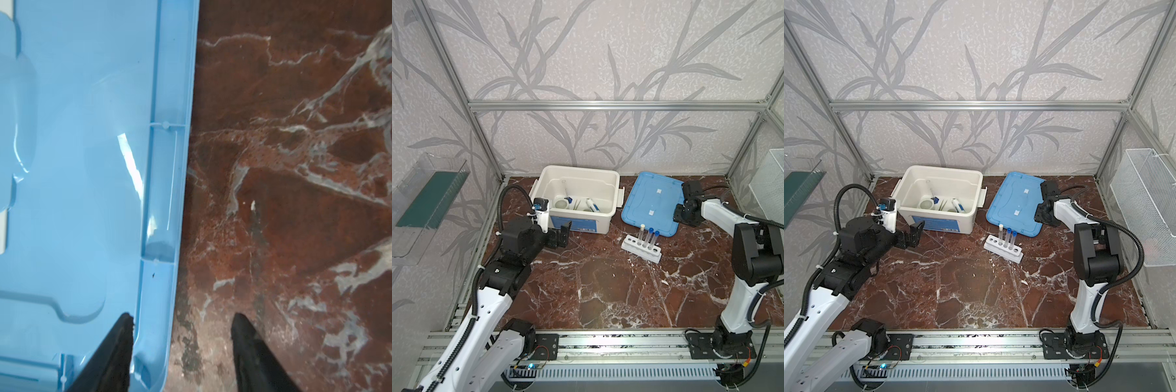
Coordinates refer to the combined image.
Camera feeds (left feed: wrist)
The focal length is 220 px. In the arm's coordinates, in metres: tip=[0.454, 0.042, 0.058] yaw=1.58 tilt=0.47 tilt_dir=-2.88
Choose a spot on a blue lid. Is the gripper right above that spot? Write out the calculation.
Blue lid: pixel (44, 153)
Spot straight below the gripper: (186, 281)
Offset right in the image ≈ -0.088 m
Offset up in the image ≈ 0.077 m
Image right, in the arm's axes = (cos(yaw), sin(yaw)) = (cos(1.58), sin(1.58)) = (-0.009, 1.000)
Image up, in the arm's axes = (-sin(yaw), cos(yaw)) = (-1.000, -0.009)
Move = offset right × image right + offset up × image up = -0.088 × (-0.009, 1.000) + 0.077 × (-1.000, -0.009) = (-0.076, -0.089) m
Goal = tip + move = (0.454, 0.042) + (-0.076, -0.089) = (0.378, -0.047) m
Length of the move = √((-0.076)² + (-0.089)²) = 0.117 m
Lined up (within 0.02 m)? 0.117 ≥ 0.02, so no
